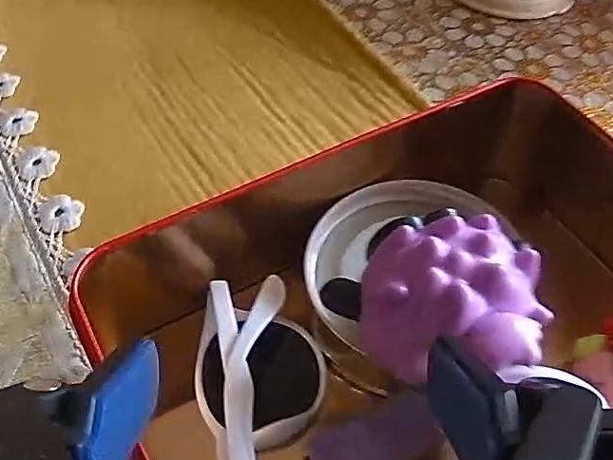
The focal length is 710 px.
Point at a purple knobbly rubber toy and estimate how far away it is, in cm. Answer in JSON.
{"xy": [451, 277], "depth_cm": 17.6}
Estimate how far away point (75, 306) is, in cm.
18.4
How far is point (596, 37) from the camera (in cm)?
38.5
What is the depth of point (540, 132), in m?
0.258
